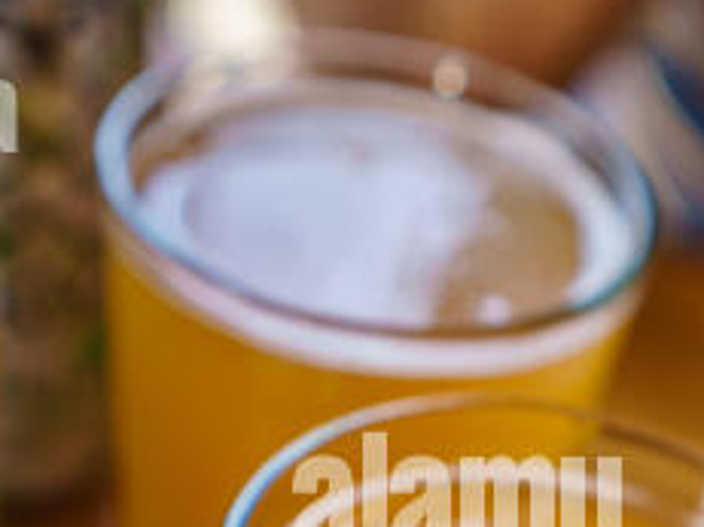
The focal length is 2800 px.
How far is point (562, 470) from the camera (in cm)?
38.8
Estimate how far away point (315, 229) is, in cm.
43.0
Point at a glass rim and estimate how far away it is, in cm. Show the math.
Pixel: (382, 65)
Endpoints: (102, 132), (656, 205)
Span in the image = √((656 - 102)² + (205 - 132)²) = 559 px
True span ≈ 8.8 cm
Depth = focal length × true span / span in the image = 2800 × 8.8 / 559 = 44.1 cm
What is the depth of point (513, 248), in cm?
44.1
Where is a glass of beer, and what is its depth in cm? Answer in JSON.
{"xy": [324, 309], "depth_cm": 40.8}
